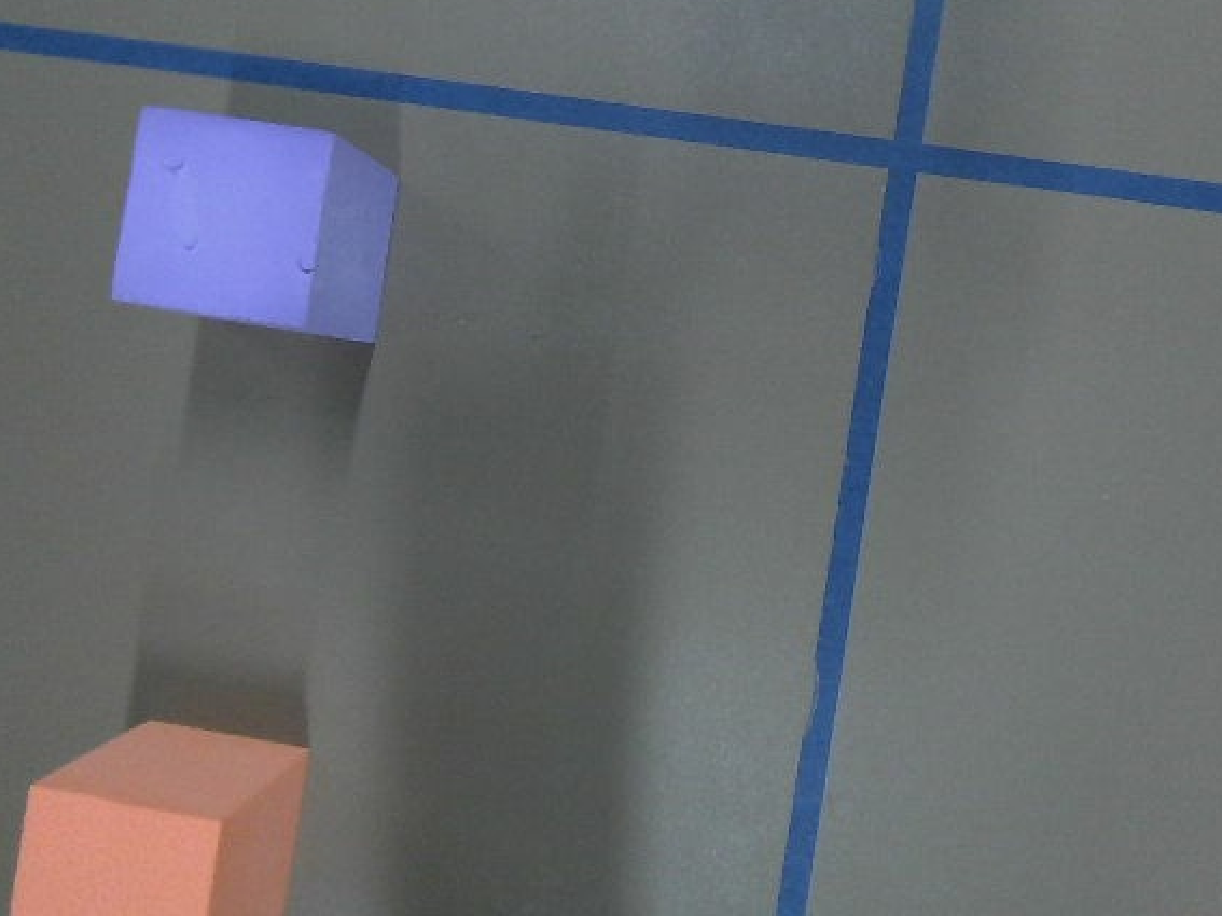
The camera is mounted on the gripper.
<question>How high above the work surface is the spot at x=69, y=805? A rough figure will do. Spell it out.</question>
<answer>seven centimetres</answer>
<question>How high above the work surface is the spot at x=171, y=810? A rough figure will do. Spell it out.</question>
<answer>seven centimetres</answer>
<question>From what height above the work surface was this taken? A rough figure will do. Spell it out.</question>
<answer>thirty-five centimetres</answer>
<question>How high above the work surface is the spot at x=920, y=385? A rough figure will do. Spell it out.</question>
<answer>zero centimetres</answer>
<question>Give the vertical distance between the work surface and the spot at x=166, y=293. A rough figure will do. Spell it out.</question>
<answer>six centimetres</answer>
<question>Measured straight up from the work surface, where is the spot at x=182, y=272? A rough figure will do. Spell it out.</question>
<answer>six centimetres</answer>
